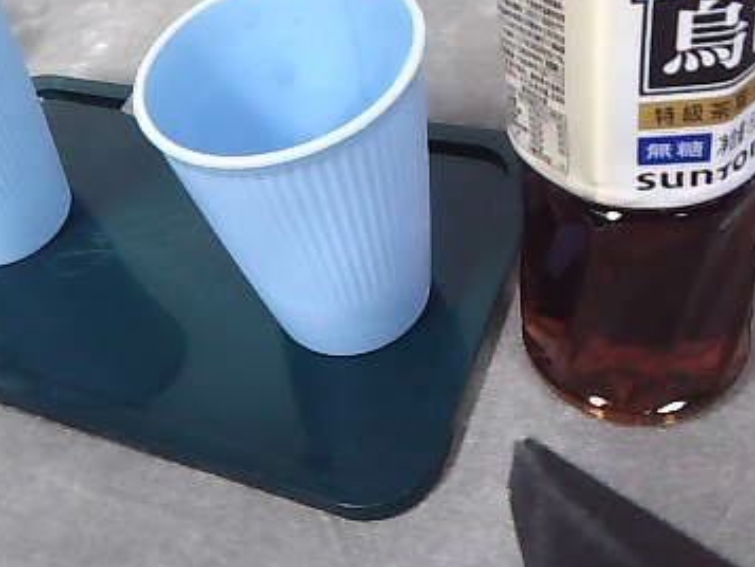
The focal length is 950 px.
finger alignment to the tea bottle located at (648, 79) - Right 3.1 in, then up 1.4 in.
the tray located at (182, 356) offset from the jaw tips along pointing direction - 7.7 in.
forward reach from the jaw tips to the tea bottle located at (648, 79) - 3.3 in.
the tray located at (182, 356) left-right offset from the jaws - Left 0.9 in.
